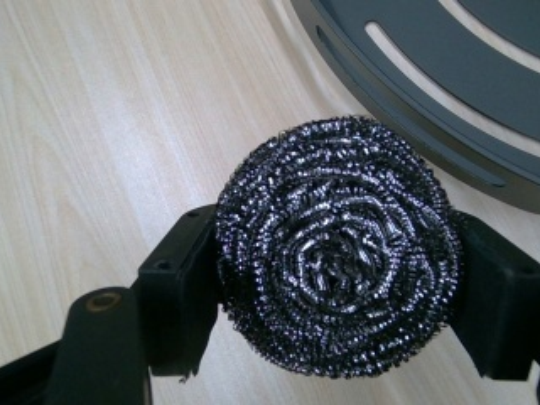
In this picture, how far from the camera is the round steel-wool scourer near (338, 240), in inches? 2.5 in
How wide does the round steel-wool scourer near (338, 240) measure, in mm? 44 mm
